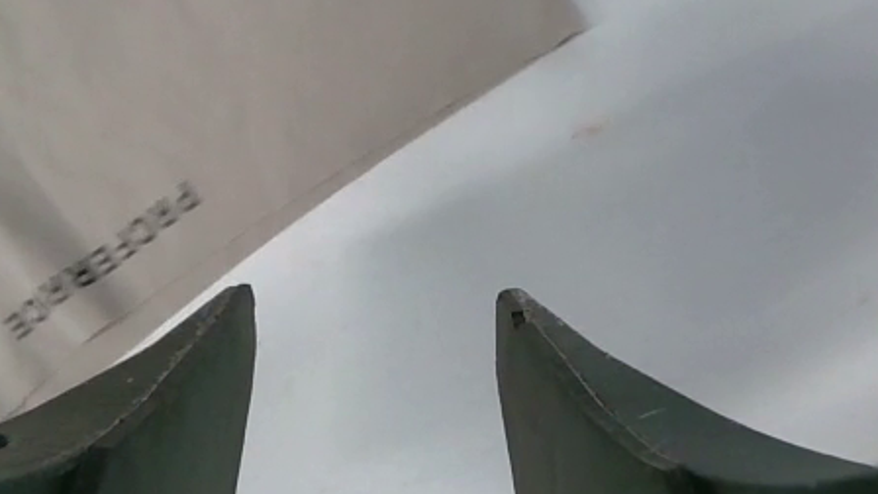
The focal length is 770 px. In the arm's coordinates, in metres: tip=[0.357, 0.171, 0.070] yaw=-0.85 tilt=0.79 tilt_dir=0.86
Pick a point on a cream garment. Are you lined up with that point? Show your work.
Cream garment: at (89, 14)
Where the gripper would land if lowered straight down: (405, 258)
Offset right in the picture: about -0.087 m
Offset up in the picture: about 0.066 m
Picture right, in the arm's axes = (cos(yaw), sin(yaw)) = (cos(-0.85), sin(-0.85)) = (0.660, -0.751)
Picture up, in the arm's axes = (-sin(yaw), cos(yaw)) = (0.751, 0.660)
Move = offset right * picture right + offset up * picture up = -0.087 * (0.660, -0.751) + 0.066 * (0.751, 0.660) = (-0.008, 0.109) m
New position = tip + move = (0.357, 0.171) + (-0.008, 0.109) = (0.349, 0.280) m
Length of the move = sqrt((-0.008)^2 + 0.109^2) = 0.109 m
Lined up (within 0.02 m)? 0.109 >= 0.02, so no
